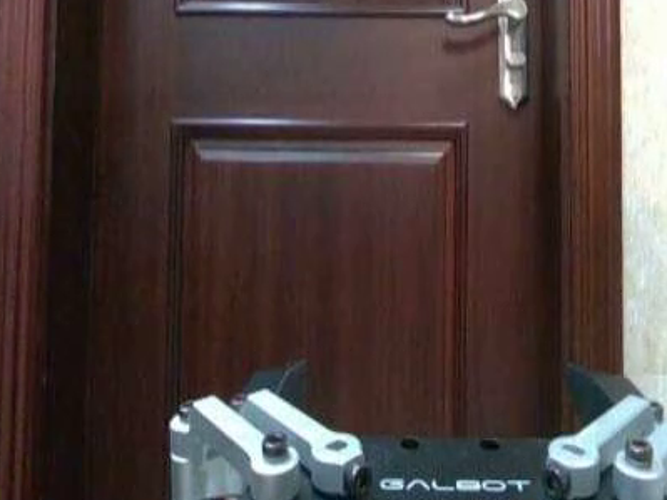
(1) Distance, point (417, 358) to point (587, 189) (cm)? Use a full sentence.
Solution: Measured in 3D, the distance from point (417, 358) to point (587, 189) is 29.7 centimetres.
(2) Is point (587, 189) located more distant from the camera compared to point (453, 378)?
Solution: no
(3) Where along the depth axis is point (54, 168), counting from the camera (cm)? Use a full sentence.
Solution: The camera sees point (54, 168) at a depth of 75.0 centimetres.
